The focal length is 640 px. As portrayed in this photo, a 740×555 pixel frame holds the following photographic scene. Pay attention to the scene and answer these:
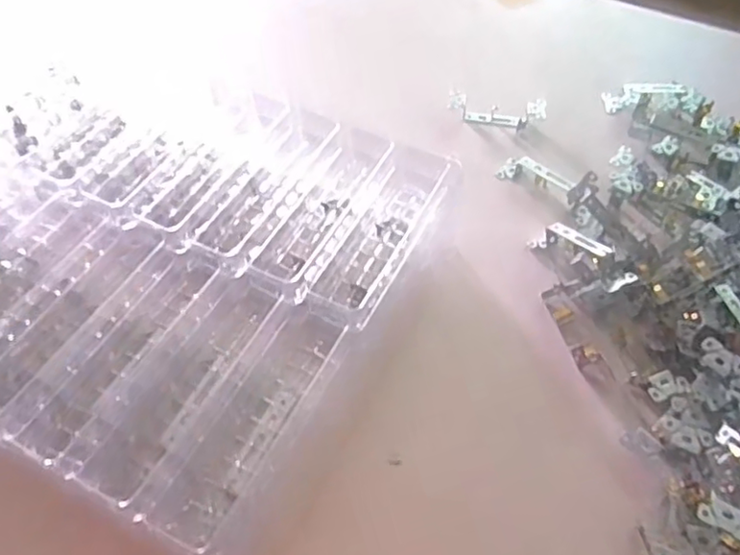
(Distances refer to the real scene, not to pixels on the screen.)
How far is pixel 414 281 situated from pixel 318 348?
106 millimetres

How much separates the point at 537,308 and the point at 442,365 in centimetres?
10.1

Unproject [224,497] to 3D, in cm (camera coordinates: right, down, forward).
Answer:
(-8.6, 12.9, 39.5)

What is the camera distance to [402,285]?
1.648 feet

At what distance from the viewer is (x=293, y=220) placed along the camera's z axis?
20.43 inches

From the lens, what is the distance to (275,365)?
0.445 m

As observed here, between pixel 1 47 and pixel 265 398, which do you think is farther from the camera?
pixel 1 47

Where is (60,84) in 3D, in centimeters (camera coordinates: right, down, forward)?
(-30.4, -19.1, 62.2)

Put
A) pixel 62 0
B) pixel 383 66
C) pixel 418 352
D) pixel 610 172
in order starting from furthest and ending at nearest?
pixel 62 0, pixel 383 66, pixel 610 172, pixel 418 352

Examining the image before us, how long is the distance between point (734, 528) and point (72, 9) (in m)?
1.016

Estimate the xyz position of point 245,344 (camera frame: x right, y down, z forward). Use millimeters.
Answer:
(-86, 45, 452)

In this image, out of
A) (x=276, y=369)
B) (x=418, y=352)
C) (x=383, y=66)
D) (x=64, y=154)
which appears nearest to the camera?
(x=276, y=369)

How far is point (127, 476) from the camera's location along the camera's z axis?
39.8 cm

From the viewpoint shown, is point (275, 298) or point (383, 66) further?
point (383, 66)

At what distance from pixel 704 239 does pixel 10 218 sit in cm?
60.0

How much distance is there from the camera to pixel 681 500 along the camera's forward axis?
46.1cm

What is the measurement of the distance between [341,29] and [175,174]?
367 millimetres

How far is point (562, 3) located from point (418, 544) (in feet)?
2.337

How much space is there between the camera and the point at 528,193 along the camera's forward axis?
0.648 metres

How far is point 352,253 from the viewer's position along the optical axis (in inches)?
19.61

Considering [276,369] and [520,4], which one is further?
[520,4]

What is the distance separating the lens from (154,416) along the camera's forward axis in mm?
424

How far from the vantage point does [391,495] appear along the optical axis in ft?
1.557
